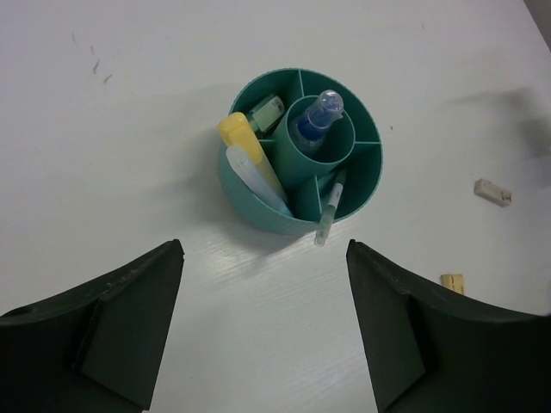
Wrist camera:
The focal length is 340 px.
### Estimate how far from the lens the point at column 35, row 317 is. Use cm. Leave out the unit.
7

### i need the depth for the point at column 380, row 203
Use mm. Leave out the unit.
416

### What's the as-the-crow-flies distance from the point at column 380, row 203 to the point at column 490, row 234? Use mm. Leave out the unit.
172

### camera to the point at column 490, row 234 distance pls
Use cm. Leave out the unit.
46

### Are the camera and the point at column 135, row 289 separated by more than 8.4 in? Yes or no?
no

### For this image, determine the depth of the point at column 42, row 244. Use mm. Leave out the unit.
299

